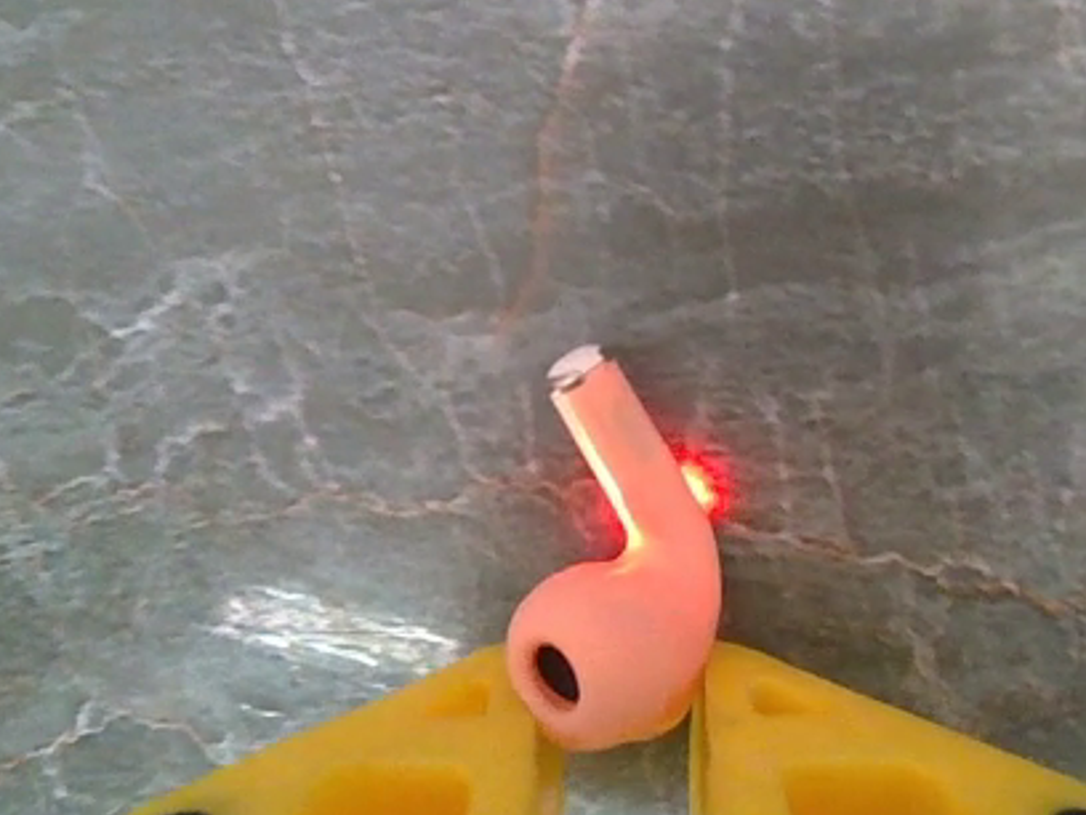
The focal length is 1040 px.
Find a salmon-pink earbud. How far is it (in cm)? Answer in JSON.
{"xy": [608, 643], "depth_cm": 8.1}
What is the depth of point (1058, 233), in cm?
8.3
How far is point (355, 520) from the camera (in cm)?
9.7
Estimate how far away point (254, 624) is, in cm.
10.1
